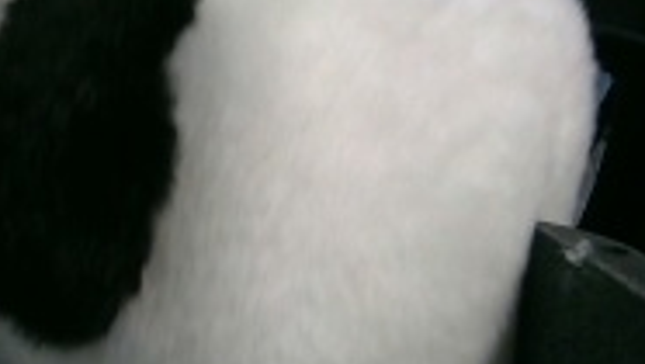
What's the depth to the surface at (241, 303)?
I'd estimate 3.6 inches.
Give me the range from the camera to the surface at (8, 220).
The depth is 3.6 inches.
How far is the surface at (202, 206) to the surface at (324, 140)?
About 0.7 inches apart.
Give me the range from the camera to the surface at (202, 206).
Estimated at 3.7 inches.
